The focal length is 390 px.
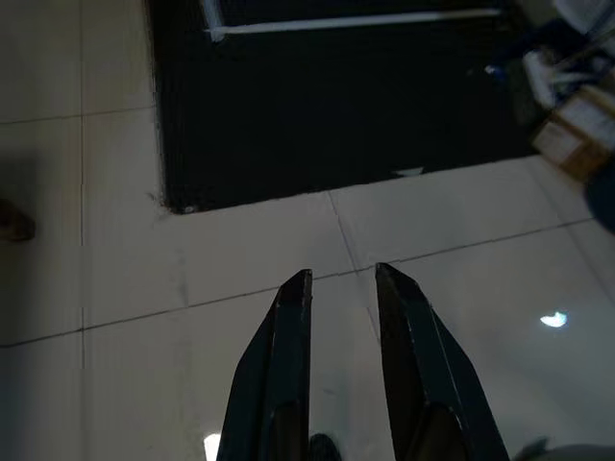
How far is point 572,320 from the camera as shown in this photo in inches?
32.30

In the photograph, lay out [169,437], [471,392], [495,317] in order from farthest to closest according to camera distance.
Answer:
[495,317], [169,437], [471,392]

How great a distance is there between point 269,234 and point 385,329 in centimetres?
75.3

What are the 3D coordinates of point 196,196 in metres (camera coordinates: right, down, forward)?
(-0.257, -0.072, 0.860)

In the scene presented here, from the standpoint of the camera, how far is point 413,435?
7.3 centimetres

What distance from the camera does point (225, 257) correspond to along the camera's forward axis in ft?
2.646

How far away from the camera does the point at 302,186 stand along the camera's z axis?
896 mm

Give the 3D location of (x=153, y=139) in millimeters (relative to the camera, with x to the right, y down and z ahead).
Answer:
(-374, -209, 909)

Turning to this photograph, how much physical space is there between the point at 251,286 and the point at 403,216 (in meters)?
0.373

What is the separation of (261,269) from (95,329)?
332 millimetres

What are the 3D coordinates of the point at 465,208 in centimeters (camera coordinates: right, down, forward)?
(35.7, -4.7, 90.9)

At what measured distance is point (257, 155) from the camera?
0.919m

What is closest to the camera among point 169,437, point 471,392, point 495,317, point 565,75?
point 471,392

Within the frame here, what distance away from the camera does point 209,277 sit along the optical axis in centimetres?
78.7

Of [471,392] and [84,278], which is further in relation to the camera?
[84,278]

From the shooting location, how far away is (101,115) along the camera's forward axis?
926 millimetres

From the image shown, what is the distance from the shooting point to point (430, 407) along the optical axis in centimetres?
6.7

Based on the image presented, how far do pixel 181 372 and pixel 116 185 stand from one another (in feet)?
1.422

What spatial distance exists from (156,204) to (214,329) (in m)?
0.309

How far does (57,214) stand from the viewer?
0.820 metres

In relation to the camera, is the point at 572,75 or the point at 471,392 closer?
the point at 471,392

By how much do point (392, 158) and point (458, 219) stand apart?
214mm

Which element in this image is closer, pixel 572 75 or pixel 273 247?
pixel 273 247
